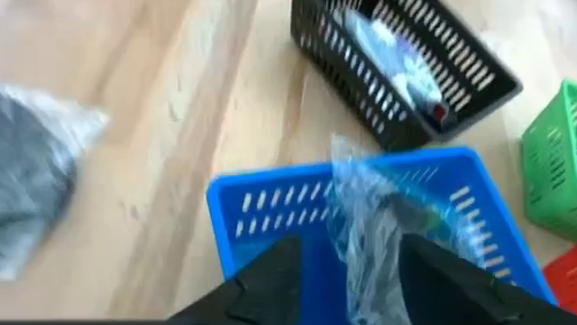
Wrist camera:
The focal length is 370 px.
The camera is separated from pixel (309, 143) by 0.24m.
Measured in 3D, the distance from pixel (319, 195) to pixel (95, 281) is 0.11m.
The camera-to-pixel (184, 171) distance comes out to 0.21m.
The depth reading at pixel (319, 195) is 0.18m.
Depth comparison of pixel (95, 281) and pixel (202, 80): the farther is pixel (202, 80).
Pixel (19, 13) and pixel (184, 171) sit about 0.13m from each other.
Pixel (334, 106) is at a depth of 0.26m.
